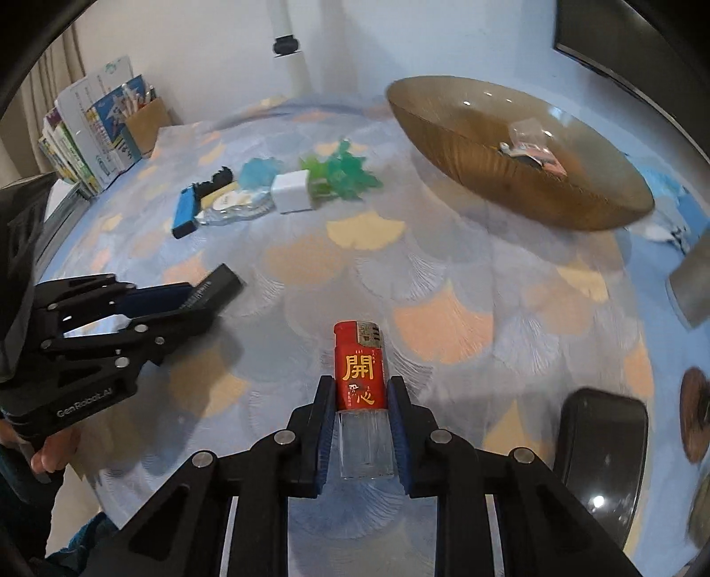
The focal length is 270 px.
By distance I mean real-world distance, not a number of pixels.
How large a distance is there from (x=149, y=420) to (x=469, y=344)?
200mm

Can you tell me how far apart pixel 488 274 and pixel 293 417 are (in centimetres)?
13.9

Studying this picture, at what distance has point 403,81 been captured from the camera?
0.650 ft

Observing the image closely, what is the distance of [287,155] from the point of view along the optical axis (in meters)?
0.261

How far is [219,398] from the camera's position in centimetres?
13.4

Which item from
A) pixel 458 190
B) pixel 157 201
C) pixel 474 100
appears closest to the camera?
pixel 458 190

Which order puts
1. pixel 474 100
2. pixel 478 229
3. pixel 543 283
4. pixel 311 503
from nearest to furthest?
pixel 311 503 → pixel 543 283 → pixel 478 229 → pixel 474 100

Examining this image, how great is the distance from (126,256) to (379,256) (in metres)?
0.268

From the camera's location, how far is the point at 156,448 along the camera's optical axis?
118 millimetres

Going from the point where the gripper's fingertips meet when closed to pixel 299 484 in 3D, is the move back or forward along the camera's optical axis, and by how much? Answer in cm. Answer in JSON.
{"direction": "back", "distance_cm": 6.6}

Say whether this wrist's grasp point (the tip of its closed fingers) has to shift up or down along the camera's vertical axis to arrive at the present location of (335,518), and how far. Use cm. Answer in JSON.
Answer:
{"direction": "down", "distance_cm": 5.7}

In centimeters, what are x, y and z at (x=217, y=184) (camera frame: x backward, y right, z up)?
(-22.7, -14.0, 12.8)

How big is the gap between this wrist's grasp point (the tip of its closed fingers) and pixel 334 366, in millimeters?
18

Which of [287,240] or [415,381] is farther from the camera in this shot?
[287,240]

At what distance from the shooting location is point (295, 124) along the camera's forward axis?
10.91 inches

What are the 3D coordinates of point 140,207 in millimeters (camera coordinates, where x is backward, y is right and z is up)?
(-265, -297, 145)

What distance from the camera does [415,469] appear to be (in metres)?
0.067

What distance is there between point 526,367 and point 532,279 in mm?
63

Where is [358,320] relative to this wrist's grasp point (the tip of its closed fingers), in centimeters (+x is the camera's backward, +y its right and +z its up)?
(-2.1, 0.0, 3.2)

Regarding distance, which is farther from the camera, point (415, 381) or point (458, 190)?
point (458, 190)

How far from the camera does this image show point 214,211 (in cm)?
20.1

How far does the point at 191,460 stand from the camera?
6.1cm

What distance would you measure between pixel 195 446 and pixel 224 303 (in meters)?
0.092

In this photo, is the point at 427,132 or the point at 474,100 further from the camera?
the point at 474,100

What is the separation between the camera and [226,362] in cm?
14.5

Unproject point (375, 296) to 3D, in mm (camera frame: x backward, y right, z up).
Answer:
(-157, 11, 10)

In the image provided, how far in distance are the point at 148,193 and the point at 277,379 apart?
0.361 metres
